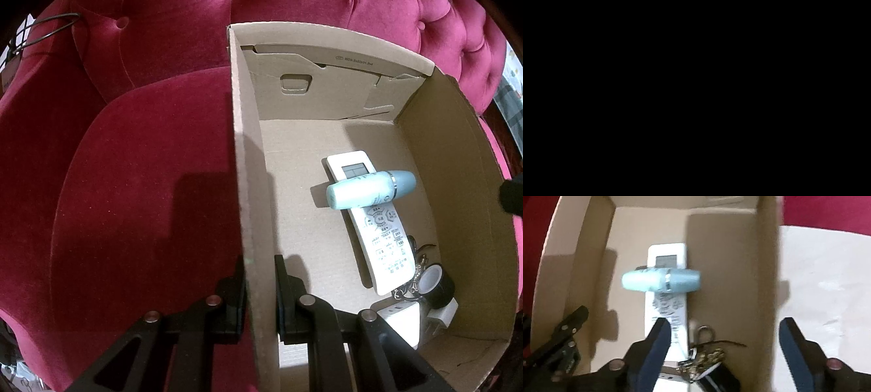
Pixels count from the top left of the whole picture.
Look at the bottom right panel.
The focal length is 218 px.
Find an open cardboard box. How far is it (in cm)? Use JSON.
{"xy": [554, 246], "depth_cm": 16.4}
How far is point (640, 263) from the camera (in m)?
0.261
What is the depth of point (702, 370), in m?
0.212
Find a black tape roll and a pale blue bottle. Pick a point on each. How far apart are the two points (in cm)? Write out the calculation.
Black tape roll: pixel (721, 384), depth ≈ 19.5 cm
Pale blue bottle: pixel (660, 280), depth ≈ 20.8 cm
Offset across the image ≈ 12.0 cm
Depth offset = 20.8 − 19.5 = 1.3 cm
Straight-line distance = √(offset across the image² + depth offset²) = √(12.0² + 1.3²) = 12.1 cm
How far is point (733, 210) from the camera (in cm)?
27.5
